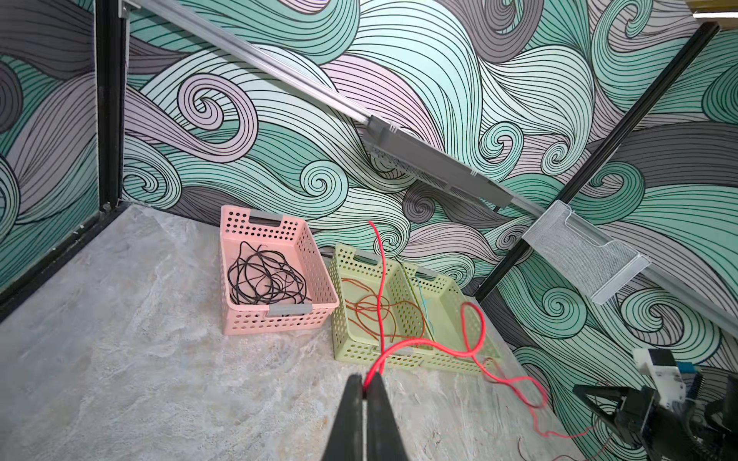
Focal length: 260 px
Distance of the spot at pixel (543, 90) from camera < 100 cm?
Yes
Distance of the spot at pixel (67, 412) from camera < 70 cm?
Yes
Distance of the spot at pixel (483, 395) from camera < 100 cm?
Yes
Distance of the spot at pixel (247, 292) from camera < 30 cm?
No
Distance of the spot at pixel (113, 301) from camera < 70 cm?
Yes
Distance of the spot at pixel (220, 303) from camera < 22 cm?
No
